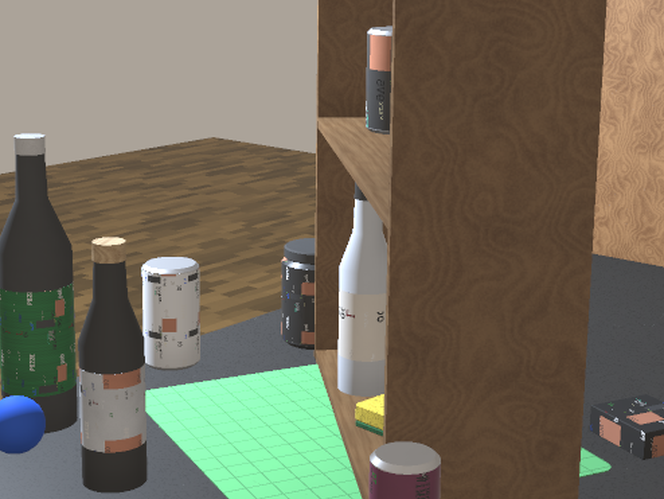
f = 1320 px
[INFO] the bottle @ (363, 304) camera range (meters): 1.42
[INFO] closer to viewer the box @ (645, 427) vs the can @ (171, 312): box
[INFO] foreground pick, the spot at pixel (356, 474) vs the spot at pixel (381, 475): spot at pixel (381, 475)
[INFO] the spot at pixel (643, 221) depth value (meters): 2.03
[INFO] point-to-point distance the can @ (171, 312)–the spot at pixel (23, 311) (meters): 0.23
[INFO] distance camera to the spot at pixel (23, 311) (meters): 1.33
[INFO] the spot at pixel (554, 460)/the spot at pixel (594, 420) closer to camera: spot at pixel (554, 460)
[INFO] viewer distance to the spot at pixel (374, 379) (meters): 1.44
